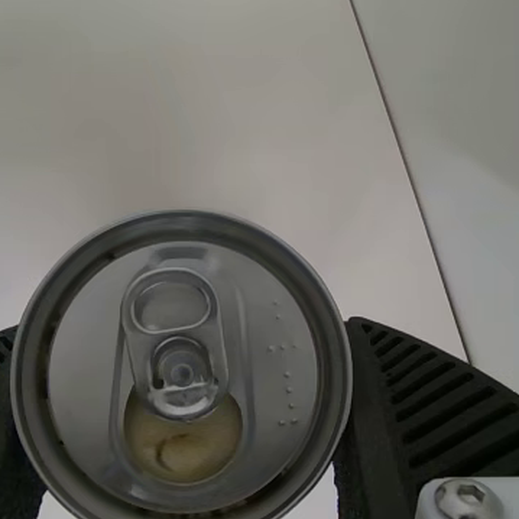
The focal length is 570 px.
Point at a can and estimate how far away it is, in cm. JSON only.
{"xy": [182, 367], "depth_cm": 8.8}
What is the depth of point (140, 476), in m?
0.086
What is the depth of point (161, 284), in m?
0.091
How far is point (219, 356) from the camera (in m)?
0.088
